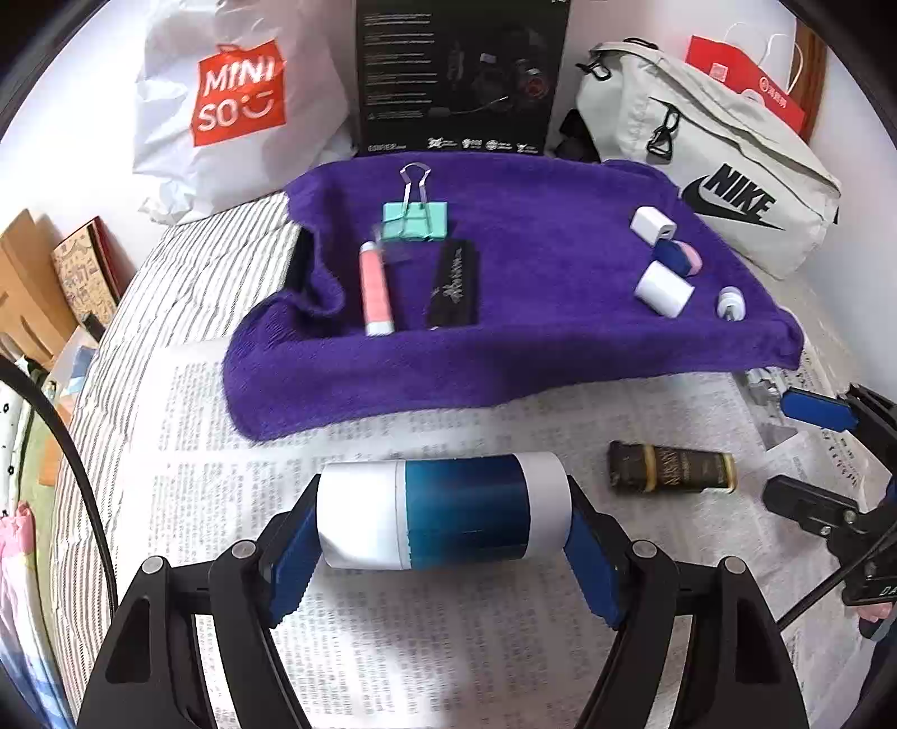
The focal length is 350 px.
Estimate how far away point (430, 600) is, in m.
0.11
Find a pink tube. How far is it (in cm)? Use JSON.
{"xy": [374, 289], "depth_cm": 16.6}
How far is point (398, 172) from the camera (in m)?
0.24
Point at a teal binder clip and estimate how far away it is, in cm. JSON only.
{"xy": [416, 220], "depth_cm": 21.0}
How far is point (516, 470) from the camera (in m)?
0.10
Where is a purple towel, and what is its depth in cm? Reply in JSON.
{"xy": [533, 348], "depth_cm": 13.5}
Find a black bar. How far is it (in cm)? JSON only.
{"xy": [456, 284], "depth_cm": 17.6}
